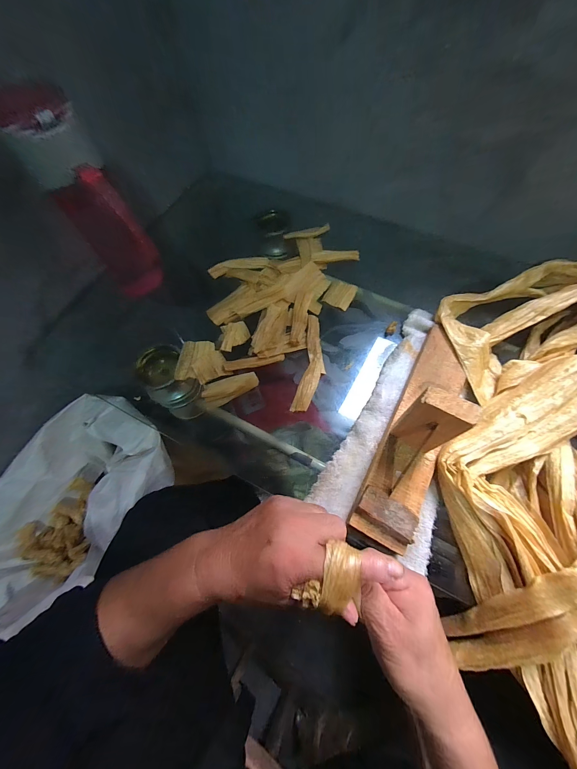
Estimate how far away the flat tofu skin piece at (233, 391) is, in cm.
35.6
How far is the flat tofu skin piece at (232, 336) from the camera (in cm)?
38.9
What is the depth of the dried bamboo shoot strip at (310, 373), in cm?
36.5
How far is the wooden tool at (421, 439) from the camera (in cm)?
27.6
